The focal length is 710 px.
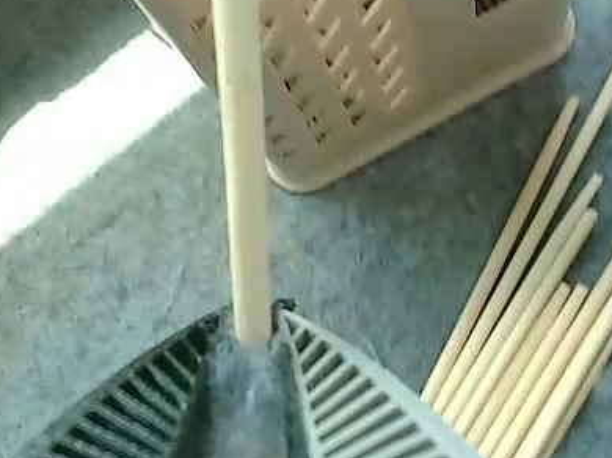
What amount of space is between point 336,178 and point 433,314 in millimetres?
72

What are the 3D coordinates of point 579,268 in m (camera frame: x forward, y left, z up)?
(0.278, -0.104, -0.015)

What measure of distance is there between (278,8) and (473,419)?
165mm

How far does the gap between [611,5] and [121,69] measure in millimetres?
232

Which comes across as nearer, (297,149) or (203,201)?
(297,149)

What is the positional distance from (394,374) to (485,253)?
6.0 cm

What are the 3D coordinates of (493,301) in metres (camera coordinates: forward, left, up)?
(0.279, -0.072, -0.028)

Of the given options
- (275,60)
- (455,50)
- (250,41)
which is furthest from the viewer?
(455,50)

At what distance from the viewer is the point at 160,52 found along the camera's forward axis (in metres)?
0.361

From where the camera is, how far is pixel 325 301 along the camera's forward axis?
0.298m

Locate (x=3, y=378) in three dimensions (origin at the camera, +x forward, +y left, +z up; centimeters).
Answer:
(32.7, 14.2, -7.0)

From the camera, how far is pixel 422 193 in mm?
302

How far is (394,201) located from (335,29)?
0.101 m

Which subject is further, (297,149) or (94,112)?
(94,112)

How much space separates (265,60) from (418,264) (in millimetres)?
115

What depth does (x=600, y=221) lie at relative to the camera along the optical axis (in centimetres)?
28.1

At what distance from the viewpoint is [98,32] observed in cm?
37.6

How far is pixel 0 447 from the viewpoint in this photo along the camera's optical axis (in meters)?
0.316

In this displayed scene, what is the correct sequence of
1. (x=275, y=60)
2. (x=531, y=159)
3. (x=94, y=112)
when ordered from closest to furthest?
(x=275, y=60) → (x=531, y=159) → (x=94, y=112)

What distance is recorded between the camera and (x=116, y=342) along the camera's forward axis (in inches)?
12.51

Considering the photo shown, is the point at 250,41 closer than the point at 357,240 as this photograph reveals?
Yes

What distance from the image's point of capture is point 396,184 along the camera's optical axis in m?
0.306

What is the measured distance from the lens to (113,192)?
0.343 metres
